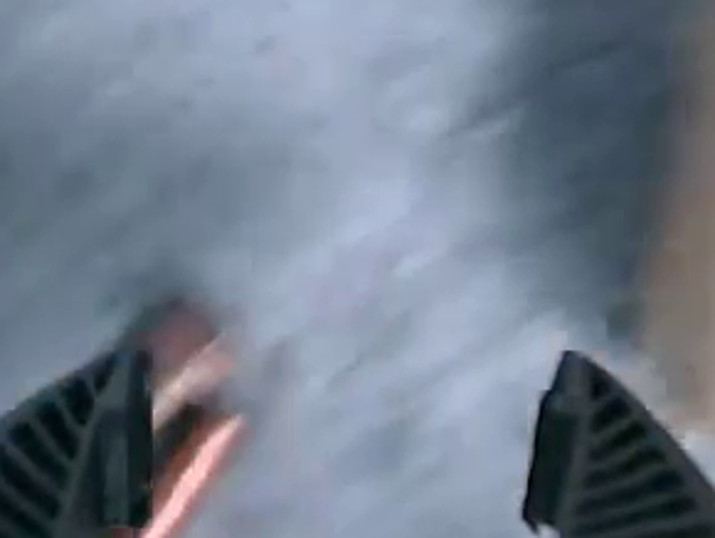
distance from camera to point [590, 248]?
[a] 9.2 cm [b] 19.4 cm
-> [b] 19.4 cm
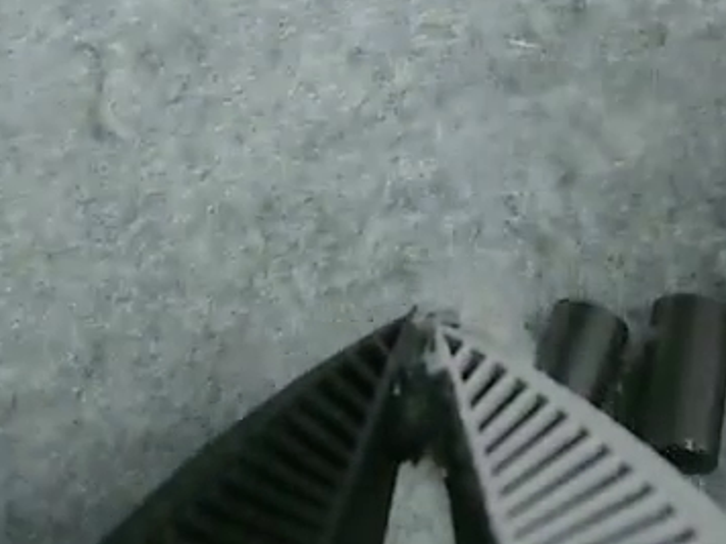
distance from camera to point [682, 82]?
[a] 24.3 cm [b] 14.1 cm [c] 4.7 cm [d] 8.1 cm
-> [a] 24.3 cm
